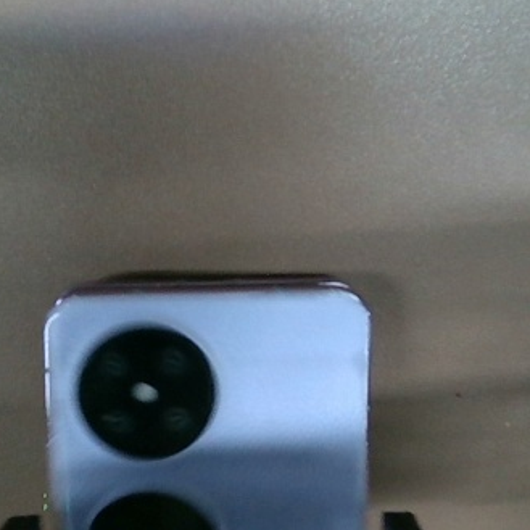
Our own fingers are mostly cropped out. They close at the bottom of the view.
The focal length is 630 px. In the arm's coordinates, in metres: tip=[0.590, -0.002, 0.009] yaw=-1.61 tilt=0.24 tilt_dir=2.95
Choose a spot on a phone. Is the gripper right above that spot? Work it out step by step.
Phone: at (208, 459)
Where the gripper would land: (212, 529)
Error right in the picture ≈ 0.001 m
Error up in the picture ≈ 0.027 m
Picture right, in the arm's axes = (cos(yaw), sin(yaw)) = (cos(-1.61), sin(-1.61)) = (-0.039, -0.999)
Picture up, in the arm's axes = (-sin(yaw), cos(yaw)) = (0.999, -0.039)
Move = error right * picture right + error up * picture up = 0.001 * (-0.039, -0.999) + 0.027 * (0.999, -0.039) = (0.027, -0.002) m
Target = tip + move = (0.590, -0.002) + (0.027, -0.002) = (0.617, -0.004) m
Distance to move = sqrt(0.027^2 + (-0.002)^2) = 0.027 m
Lined up (within 0.02 m)? 0.027 >= 0.02, so no
